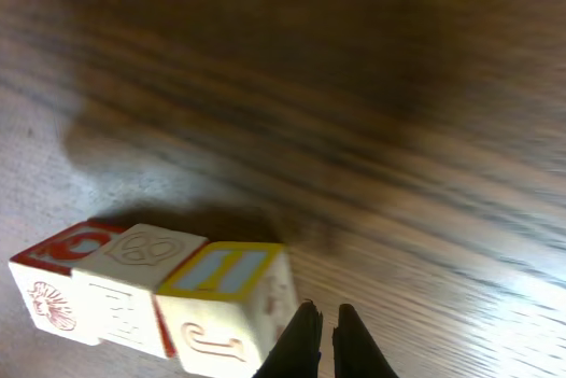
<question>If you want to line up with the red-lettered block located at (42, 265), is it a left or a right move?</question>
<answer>left</answer>
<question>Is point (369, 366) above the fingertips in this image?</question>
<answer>no</answer>
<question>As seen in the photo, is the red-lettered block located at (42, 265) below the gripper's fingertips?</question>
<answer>no</answer>
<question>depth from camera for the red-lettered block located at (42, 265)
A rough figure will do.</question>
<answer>~0.12 meters</answer>
